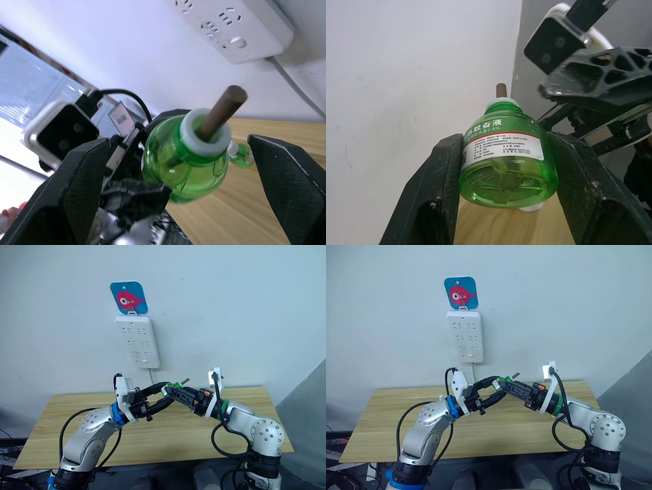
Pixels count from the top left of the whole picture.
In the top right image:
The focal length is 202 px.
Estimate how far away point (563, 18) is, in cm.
13.6
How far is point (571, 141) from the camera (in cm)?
7.8
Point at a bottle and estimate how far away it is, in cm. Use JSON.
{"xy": [503, 155], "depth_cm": 7.3}
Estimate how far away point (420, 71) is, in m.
0.36
